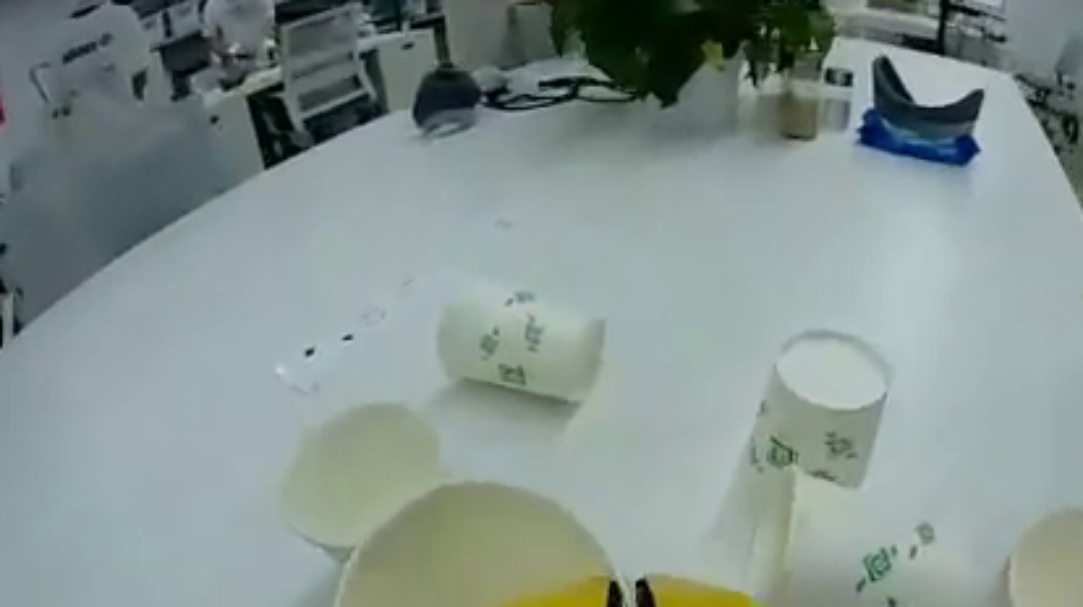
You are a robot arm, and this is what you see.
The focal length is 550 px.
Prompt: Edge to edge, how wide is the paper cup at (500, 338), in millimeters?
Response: around 56 millimeters

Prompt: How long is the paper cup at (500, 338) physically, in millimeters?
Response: around 99 millimeters

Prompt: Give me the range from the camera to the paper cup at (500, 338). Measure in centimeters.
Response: around 31.5 centimeters

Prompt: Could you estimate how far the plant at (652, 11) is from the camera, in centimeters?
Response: around 60.4 centimeters

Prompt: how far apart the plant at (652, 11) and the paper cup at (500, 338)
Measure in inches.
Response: around 19.5 inches

